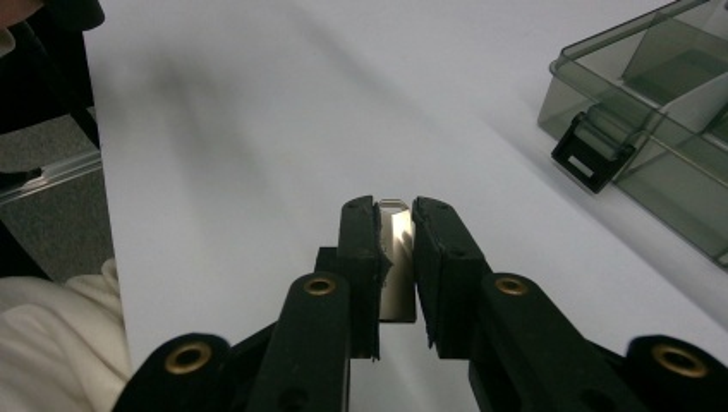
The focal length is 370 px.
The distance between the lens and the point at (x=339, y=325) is 58 millimeters.
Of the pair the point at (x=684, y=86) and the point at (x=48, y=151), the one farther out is the point at (x=48, y=151).
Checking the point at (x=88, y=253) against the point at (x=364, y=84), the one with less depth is the point at (x=364, y=84).
